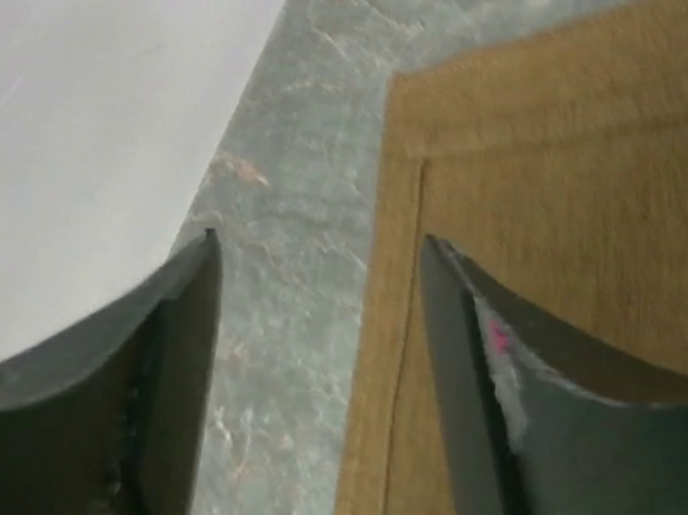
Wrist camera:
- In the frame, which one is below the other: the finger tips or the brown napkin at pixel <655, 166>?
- the finger tips
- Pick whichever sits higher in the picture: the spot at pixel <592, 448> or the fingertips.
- the fingertips
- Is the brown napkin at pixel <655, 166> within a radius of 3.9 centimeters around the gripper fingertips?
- nope
